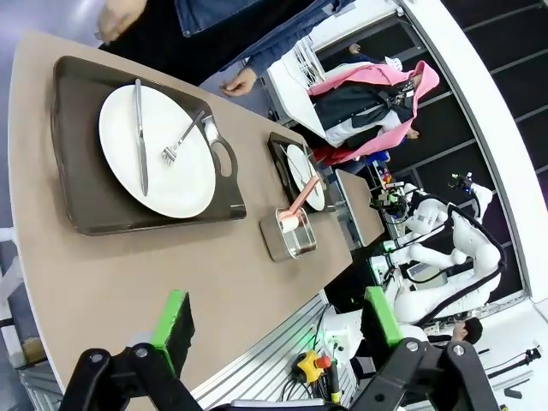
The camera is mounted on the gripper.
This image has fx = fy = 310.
the surface at (503, 129) distance from lens (meters):
2.95
the surface at (462, 151) z distance from camera (meters):
3.39
depth reading for the surface at (518, 299) (meters):
3.16
the surface at (24, 348) depth estimate (meters):
0.67
camera-to-surface at (427, 76) distance (meters):
1.54
range offset the surface at (426, 139) behind the surface at (254, 342) (meters):
3.06
spatial distance the surface at (462, 151) to the surface at (503, 129) (meters):
0.63
real distance the surface at (518, 299) to the surface at (254, 342) (meters):
4.37
